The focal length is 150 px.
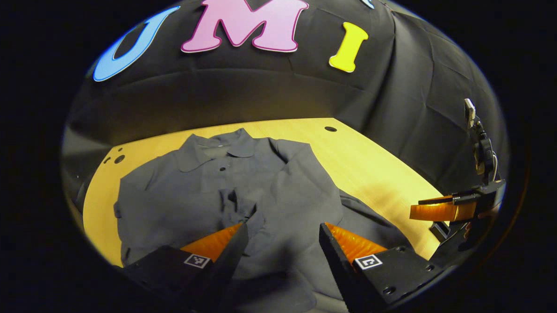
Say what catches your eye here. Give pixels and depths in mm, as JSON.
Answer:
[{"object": "grey shirt", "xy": [228, 185], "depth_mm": 273}]

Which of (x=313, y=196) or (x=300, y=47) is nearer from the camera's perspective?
(x=313, y=196)

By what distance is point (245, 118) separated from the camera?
1.811 feet

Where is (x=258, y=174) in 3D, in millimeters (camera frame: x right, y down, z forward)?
(-45, 45, 332)

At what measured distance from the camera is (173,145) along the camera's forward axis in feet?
1.32

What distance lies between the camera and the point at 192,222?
19.4cm

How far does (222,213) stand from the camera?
215mm

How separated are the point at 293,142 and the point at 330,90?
0.37 meters

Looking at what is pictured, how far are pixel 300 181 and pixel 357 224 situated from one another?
0.550ft

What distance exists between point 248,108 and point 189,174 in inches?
13.83

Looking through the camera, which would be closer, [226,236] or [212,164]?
[226,236]

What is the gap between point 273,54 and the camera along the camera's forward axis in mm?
381

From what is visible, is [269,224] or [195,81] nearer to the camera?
[269,224]

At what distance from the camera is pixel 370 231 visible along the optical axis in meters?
0.20

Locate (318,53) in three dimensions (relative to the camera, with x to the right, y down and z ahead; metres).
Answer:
(0.143, -0.439, 0.418)

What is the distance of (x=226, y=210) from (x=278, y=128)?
0.40m

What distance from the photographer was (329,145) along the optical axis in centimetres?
48.3

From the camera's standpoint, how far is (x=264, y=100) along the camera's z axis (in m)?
0.52
